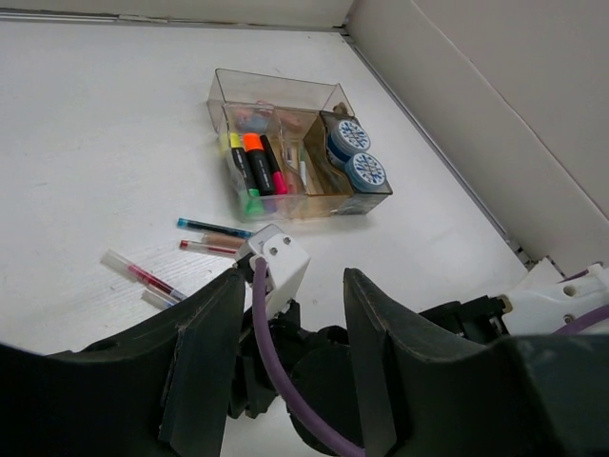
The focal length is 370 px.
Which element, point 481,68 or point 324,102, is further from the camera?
point 481,68

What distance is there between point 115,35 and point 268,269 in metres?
0.532

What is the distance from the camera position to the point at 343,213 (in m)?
0.574

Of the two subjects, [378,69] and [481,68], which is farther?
[378,69]

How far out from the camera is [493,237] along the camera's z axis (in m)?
0.730

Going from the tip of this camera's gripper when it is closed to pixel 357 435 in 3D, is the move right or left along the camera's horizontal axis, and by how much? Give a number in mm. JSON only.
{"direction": "right", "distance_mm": 32}

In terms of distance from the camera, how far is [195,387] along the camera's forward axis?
8.5 cm

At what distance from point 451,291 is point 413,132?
0.371 m

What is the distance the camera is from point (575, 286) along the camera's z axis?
23.8 cm

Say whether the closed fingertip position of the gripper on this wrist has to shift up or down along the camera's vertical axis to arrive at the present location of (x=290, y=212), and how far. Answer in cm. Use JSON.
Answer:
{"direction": "up", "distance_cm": 4.6}

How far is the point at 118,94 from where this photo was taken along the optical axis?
51.9cm

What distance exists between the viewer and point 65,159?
0.438 m

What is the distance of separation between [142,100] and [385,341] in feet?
1.853

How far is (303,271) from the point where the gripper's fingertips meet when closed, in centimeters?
15.1

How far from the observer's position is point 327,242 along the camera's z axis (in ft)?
1.787

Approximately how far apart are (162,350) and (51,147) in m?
0.479

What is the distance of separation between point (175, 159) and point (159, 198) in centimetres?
7.0

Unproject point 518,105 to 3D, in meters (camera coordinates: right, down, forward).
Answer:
(0.409, -0.249, 0.715)

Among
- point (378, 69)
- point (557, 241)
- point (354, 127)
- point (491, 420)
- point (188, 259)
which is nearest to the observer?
point (491, 420)

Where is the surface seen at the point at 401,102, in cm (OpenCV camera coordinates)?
(21.7, -30.5, 86.0)

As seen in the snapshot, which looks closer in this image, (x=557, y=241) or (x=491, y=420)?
(x=491, y=420)

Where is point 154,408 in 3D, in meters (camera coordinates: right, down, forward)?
(-0.026, 0.030, 0.062)

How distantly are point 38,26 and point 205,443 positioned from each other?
25.81 inches

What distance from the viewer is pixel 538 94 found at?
0.686 metres

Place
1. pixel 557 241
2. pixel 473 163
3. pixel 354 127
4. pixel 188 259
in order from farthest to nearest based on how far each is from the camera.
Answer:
pixel 473 163 > pixel 557 241 > pixel 354 127 > pixel 188 259

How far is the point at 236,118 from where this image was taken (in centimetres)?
57.2

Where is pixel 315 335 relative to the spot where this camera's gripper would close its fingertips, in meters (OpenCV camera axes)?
(0.012, 0.066, 0.153)
